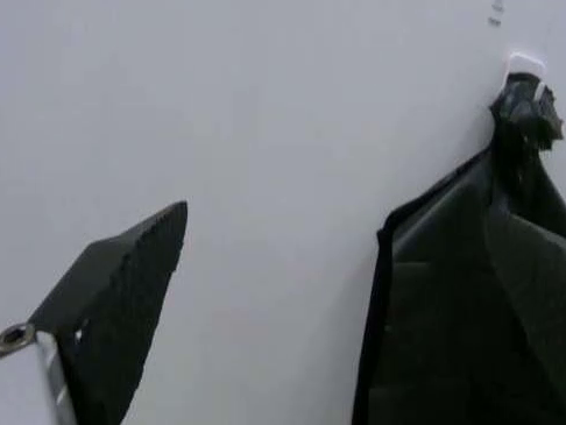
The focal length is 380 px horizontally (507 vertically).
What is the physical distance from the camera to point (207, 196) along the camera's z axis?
456 millimetres

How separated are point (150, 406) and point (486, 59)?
53.3 centimetres

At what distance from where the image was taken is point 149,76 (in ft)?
1.426

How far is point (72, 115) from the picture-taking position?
1.429 feet

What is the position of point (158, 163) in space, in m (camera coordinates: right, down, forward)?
(-0.144, -0.043, 0.448)

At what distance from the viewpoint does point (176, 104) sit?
0.440m

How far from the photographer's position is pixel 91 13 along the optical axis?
1.389ft

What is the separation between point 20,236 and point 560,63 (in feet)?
2.213

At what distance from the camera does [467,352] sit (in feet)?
1.551

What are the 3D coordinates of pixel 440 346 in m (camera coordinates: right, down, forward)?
(0.201, 0.128, 0.465)

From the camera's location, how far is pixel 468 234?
0.454 meters

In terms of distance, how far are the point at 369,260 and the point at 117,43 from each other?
353 mm

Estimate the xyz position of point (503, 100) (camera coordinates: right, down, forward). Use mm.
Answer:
(263, -100, 433)

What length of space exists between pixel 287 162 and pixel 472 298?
0.269m

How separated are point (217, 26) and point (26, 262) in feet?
0.999

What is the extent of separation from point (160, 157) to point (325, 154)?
195 mm

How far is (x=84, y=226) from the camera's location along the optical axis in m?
0.452

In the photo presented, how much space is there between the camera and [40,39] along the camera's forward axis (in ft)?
1.391
